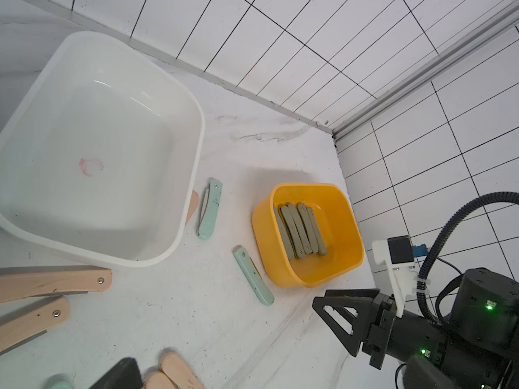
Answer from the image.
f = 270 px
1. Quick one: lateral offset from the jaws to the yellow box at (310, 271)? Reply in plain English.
To line the gripper up with the yellow box at (310, 271), it needs to move 85 mm right.
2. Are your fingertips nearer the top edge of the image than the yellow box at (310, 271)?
No.
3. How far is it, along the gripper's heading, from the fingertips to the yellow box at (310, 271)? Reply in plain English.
The forward offset of the yellow box at (310, 271) from the gripper's fingertips along the tool axis is 355 mm.
